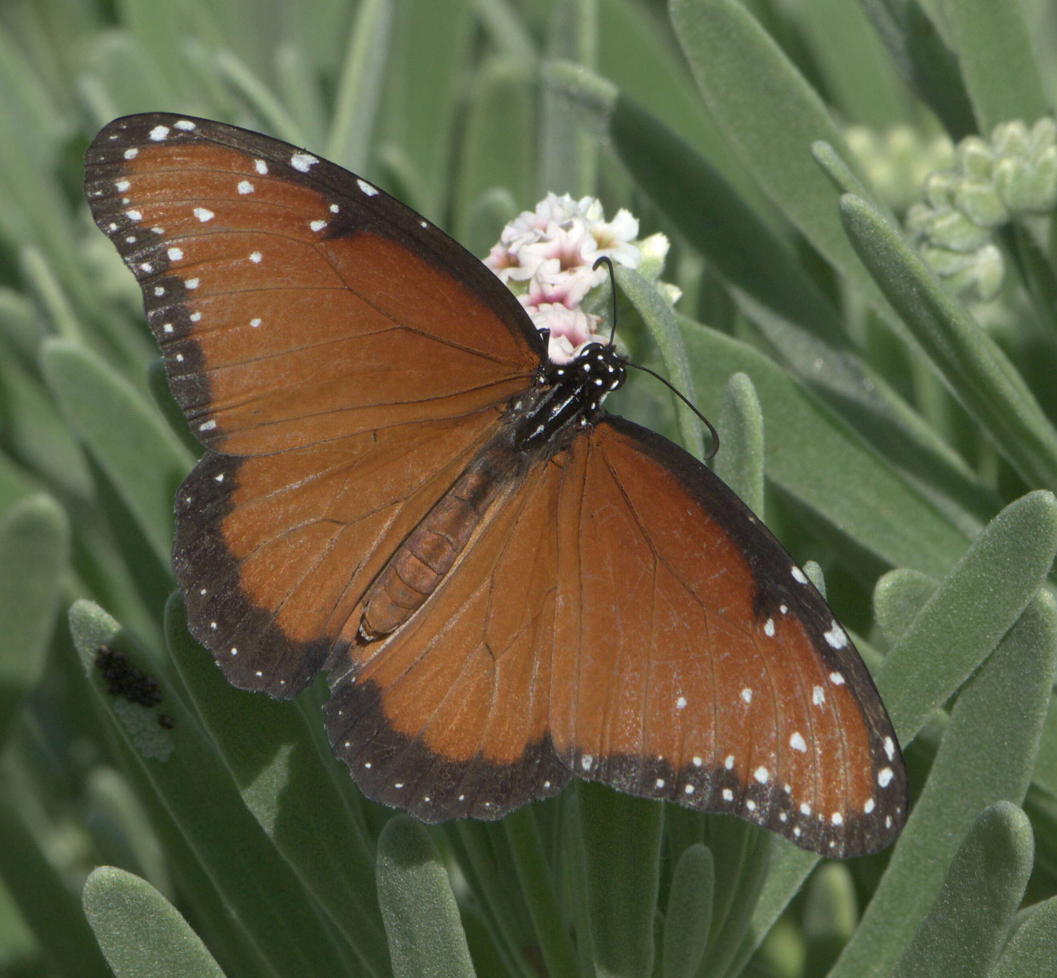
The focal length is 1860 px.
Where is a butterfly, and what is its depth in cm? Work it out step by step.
Position in the image: (465, 519)
Opposite edges: (91, 176), (845, 855)
Apparent span = √((845 − 91)² + (855 − 176)²) = 1015 px
True span ≈ 7.6 cm
Distance = focal length × true span / apparent span = 1860 × 7.6 / 1015 = 13.9 cm
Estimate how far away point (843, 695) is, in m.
0.123
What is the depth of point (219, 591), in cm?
13.7
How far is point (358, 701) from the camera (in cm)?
13.6
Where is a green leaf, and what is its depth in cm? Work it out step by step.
Position in the image: (285, 789)
Opposite edges: (171, 598), (387, 970)
Apparent span = √((387 − 171)² + (970 − 598)²) = 430 px
True span ≈ 3.1 cm
Distance = focal length × true span / apparent span = 1860 × 3.1 / 430 = 13.4 cm
